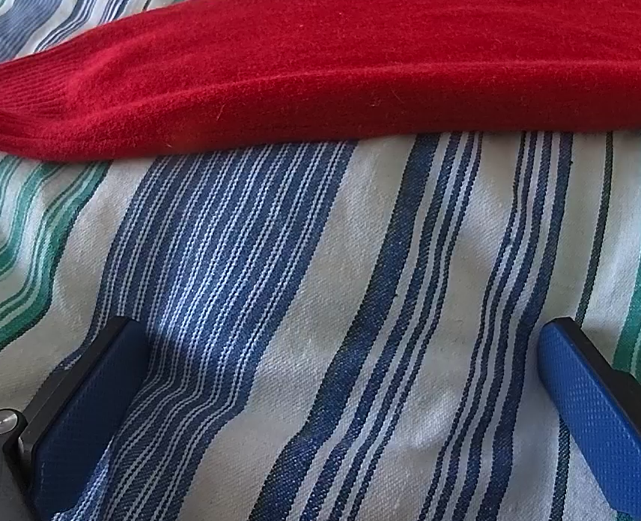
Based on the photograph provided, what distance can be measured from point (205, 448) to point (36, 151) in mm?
109

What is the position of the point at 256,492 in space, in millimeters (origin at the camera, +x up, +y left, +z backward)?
(-43, 12, -77)

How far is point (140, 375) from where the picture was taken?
96 mm

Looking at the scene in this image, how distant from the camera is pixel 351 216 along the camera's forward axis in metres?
0.10

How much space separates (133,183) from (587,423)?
0.12 metres

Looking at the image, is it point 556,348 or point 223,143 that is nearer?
point 556,348

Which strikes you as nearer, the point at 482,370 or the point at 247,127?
the point at 482,370

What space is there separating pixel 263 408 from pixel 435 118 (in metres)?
0.08

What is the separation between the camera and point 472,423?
0.08 m

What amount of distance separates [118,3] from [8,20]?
9.3 centimetres

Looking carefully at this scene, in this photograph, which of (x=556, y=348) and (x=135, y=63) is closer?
(x=556, y=348)

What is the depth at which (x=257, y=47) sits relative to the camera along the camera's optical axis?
5.42 inches

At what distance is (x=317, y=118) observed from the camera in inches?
4.52

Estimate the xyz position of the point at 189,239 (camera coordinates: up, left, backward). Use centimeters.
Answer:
(0.4, 3.1, -10.7)

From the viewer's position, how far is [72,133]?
126 millimetres

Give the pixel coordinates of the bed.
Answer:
(272, 292)

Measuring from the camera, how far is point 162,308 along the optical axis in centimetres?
10.1

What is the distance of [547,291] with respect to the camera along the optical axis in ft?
0.30
